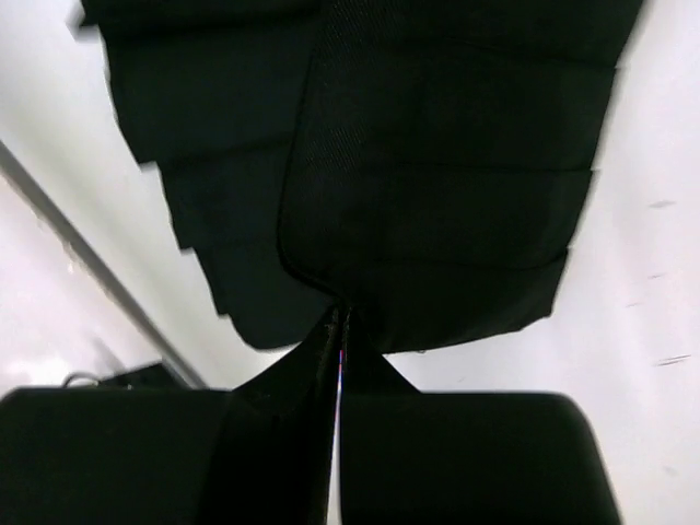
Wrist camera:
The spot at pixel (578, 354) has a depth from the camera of 28.9 cm.
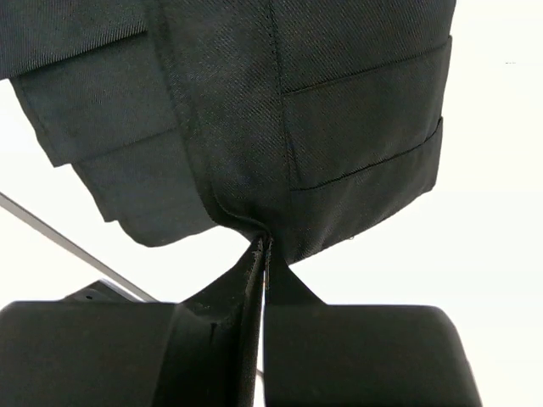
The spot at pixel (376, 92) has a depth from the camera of 14.0 cm.
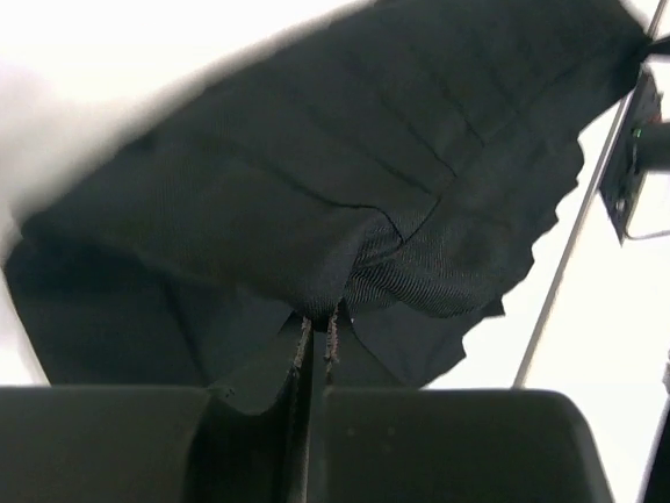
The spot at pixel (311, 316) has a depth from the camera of 12.3 cm.
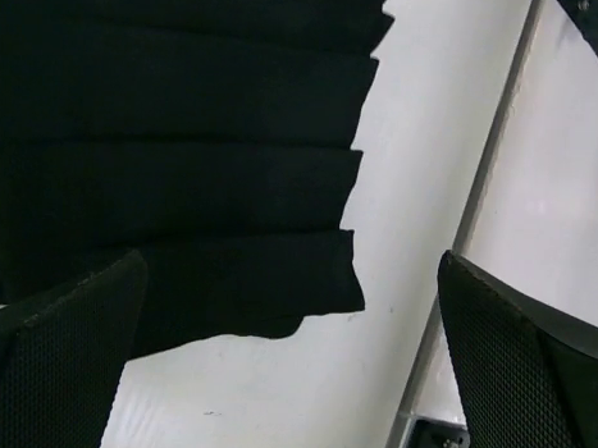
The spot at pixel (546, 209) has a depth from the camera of 50.5 cm.
